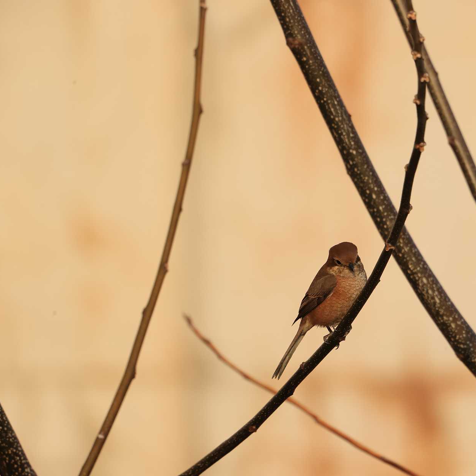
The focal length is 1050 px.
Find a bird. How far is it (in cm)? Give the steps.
Pixel: (328, 295)
Edges: (278, 378), (357, 248)
Size in pixels = √((357 - 278)² + (378 - 248)²) = 152 px
Actual size ≈ 16.5 cm
Depth = focal length · actual size / size in pixels = 1050 · 16.5 / 152 = 114.0 cm
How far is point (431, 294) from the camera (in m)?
1.173
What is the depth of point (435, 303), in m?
1.173
